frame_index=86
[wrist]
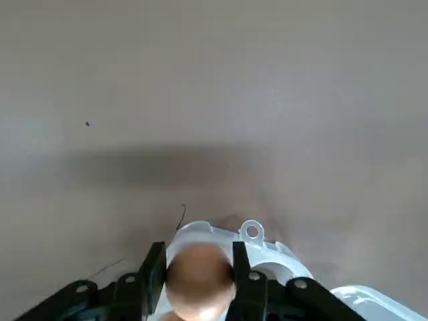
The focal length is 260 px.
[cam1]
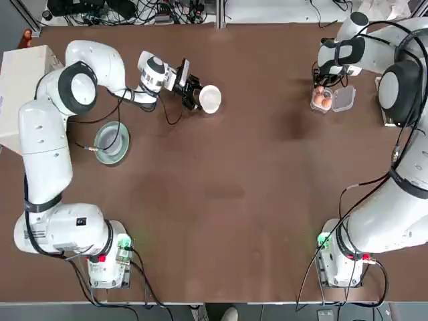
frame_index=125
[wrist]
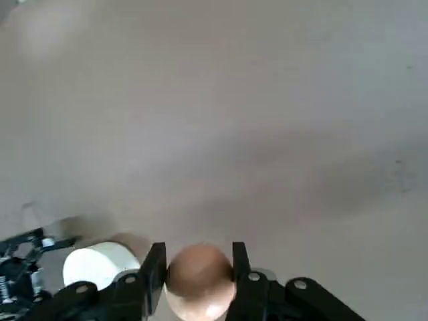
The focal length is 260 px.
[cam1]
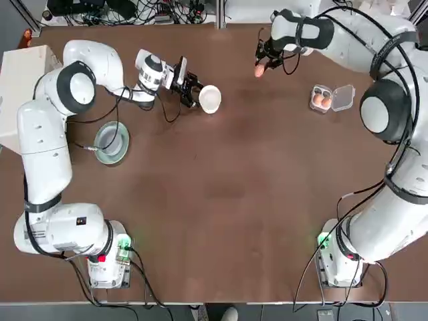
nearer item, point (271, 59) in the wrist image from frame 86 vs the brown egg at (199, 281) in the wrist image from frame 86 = The brown egg at (199, 281) in the wrist image from frame 86.
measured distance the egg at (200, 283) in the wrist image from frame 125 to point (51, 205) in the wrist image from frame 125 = 40.8cm.
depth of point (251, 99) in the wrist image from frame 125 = 27.8cm.
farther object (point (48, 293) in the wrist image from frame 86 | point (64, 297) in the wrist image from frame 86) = Point (48, 293) in the wrist image from frame 86.
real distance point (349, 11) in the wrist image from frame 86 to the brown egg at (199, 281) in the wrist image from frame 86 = 20.3cm.
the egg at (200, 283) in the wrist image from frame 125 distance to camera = 13.9cm.
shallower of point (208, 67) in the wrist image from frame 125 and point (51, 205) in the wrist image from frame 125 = Point (208, 67) in the wrist image from frame 125.
